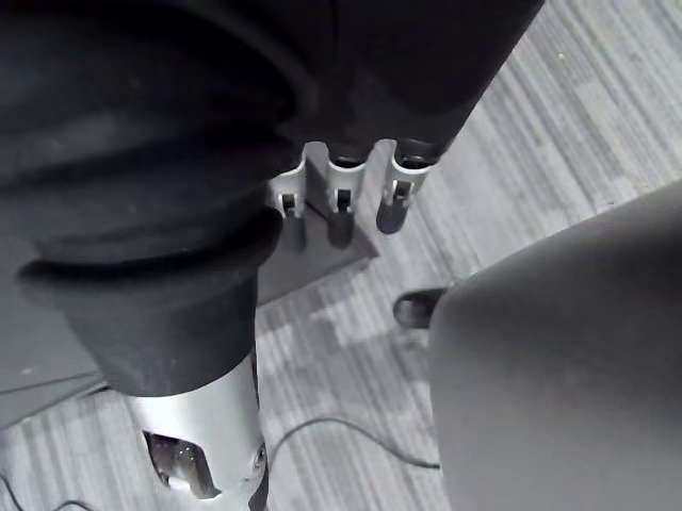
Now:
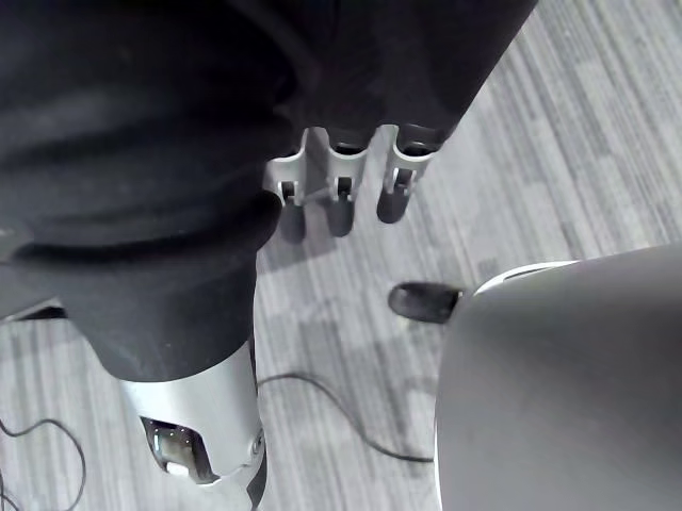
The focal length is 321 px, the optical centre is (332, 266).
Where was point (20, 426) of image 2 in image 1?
[42, 509]
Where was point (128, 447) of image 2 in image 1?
out of view
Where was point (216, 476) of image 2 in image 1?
on the gripper
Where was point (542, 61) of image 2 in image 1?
[541, 85]
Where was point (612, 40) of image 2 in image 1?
[608, 58]
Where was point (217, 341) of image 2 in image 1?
on the gripper
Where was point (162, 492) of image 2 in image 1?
out of view
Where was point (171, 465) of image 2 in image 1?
on the gripper
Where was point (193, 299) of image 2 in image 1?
on the gripper
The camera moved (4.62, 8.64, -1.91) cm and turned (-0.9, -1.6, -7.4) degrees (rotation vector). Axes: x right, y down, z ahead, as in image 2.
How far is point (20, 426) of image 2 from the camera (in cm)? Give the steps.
In image 1: (42, 509)
Lens distortion: too large to triangulate
Depth by eye ~ 89.2 cm
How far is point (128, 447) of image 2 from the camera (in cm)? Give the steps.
In image 1: out of view, so can't triangulate
Depth by eye ~ 74.6 cm
